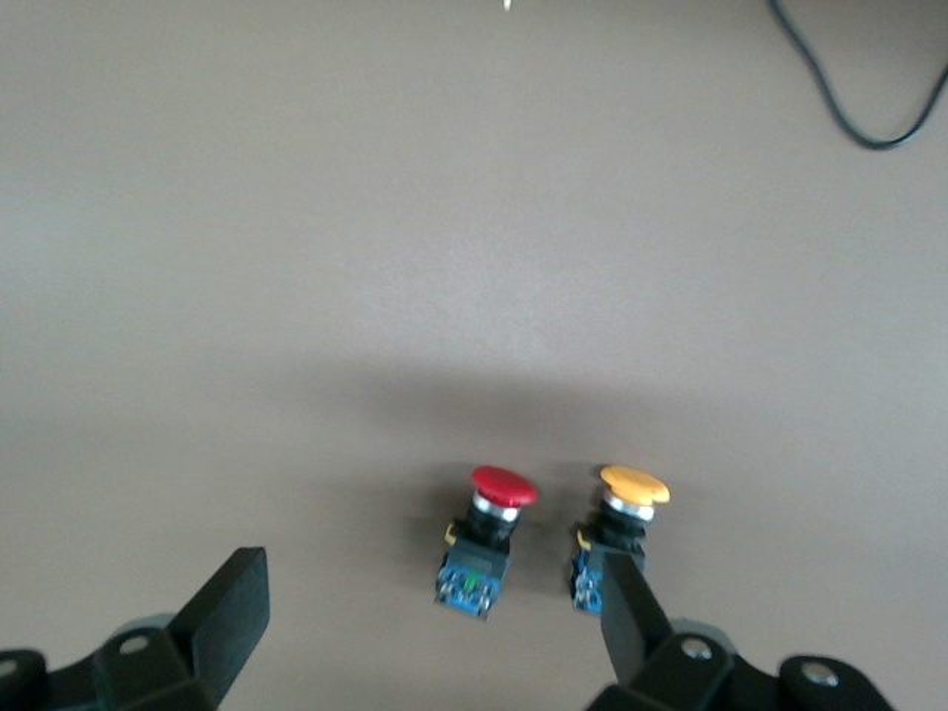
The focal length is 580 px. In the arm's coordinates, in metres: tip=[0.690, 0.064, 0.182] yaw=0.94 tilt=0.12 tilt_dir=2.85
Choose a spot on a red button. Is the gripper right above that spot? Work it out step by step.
Red button: pixel (498, 485)
Going straight down, the gripper lands at: (469, 457)
Offset right in the image ≈ 0.017 m
Offset up in the image ≈ -0.011 m
Image right, in the arm's axes = (cos(yaw), sin(yaw)) = (cos(0.94), sin(0.94)) = (0.590, 0.808)
Image up, in the arm's axes = (-sin(yaw), cos(yaw)) = (-0.808, 0.590)
Move = offset right × image right + offset up × image up = 0.017 × (0.590, 0.808) + (-0.011) × (-0.808, 0.590) = (0.019, 0.007) m
New position = tip + move = (0.690, 0.064) + (0.019, 0.007) = (0.709, 0.071) m
Length of the move = √(0.019² + 0.007²) = 0.02025 m
Lined up (within 0.02 m)? 0.02025 ≥ 0.02, so no
